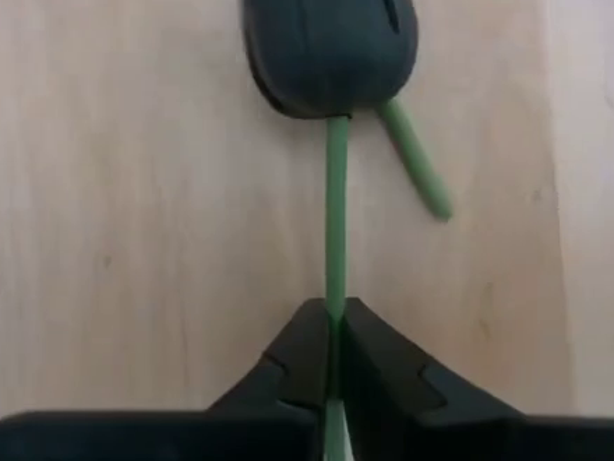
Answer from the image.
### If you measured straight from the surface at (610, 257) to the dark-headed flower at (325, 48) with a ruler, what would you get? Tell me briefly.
Around 3.2 in.

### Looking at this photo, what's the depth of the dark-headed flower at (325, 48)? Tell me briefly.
I'd estimate 3.4 in.

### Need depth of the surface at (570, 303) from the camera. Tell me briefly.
4.1 in from the camera.

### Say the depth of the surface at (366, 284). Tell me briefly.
It's roughly 4.0 in from the lens.

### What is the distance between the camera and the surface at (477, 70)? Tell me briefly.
Around 4.1 in.

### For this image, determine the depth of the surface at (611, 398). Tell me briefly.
About 4.2 in.

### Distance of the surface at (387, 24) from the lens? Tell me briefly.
The camera is 3.4 in from the surface at (387, 24).

